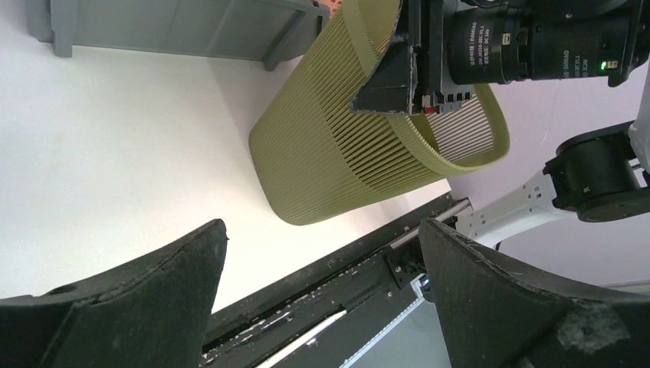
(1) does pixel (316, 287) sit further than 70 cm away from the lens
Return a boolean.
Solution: false
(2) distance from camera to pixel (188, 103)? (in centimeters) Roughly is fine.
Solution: around 51 cm
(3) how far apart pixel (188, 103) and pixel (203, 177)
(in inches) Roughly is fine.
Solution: around 5 in
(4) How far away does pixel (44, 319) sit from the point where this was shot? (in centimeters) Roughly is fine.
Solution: around 5 cm
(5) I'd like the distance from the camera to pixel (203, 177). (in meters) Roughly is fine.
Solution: around 0.48 m
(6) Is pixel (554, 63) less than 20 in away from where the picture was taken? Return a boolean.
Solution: true
